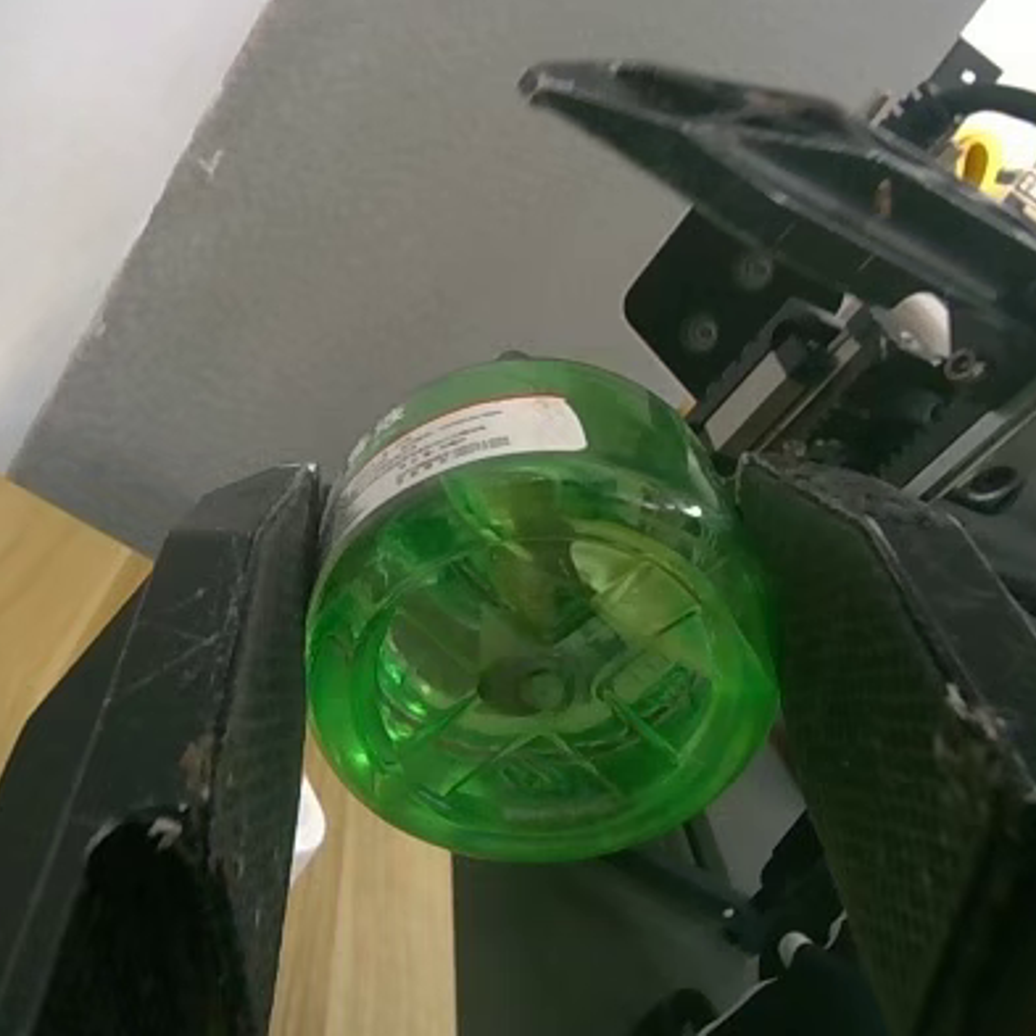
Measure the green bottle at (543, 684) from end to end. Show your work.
Physical span ≈ 4.9 cm
Edge pixels: (543, 359), (543, 860)
Apparent span = 860 - 359 = 501 px
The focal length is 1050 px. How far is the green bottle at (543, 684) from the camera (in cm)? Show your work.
Distance = focal length × physical span / apparent span = 1050 × 4.9 / 501 = 10.3 cm
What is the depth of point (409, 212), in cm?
63.1
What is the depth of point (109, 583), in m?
0.497
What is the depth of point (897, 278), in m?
0.131
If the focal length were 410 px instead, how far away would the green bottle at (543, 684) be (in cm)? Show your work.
Distance = focal length × physical span / apparent span = 410 × 4.9 / 501 = 4.0 cm
